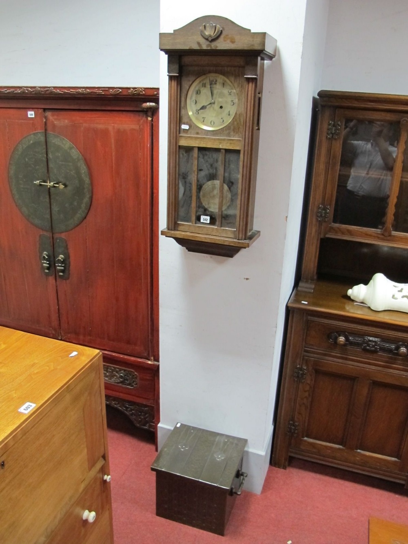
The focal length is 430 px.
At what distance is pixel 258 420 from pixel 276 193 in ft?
3.12

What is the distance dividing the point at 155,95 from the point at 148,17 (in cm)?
56

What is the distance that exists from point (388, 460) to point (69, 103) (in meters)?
2.04

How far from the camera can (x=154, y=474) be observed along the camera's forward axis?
1987mm

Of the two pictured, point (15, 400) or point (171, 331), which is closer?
point (15, 400)

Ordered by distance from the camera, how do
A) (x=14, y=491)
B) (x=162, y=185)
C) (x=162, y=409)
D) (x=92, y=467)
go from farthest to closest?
(x=162, y=409) → (x=162, y=185) → (x=92, y=467) → (x=14, y=491)

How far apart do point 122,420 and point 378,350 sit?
1364 millimetres

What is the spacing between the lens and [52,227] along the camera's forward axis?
76.7 inches

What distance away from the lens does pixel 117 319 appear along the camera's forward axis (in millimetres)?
2000

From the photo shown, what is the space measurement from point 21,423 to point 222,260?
0.95 m

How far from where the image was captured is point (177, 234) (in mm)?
1479

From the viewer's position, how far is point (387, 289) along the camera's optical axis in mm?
1764

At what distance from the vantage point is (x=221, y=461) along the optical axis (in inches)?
67.8

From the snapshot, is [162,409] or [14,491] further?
[162,409]

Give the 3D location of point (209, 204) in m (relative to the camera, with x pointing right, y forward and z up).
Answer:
(0.02, 1.44, 0.23)

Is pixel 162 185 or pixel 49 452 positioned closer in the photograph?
pixel 49 452

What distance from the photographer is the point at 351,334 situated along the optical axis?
1.76 meters

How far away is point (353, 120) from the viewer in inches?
68.0

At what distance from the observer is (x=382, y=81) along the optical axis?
6.03 feet

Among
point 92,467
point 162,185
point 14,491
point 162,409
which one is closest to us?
point 14,491

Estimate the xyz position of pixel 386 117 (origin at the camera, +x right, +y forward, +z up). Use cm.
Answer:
(72, 168, 61)

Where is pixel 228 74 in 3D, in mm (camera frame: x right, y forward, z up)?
(75, 1316, 607)

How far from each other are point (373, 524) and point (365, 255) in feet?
3.90
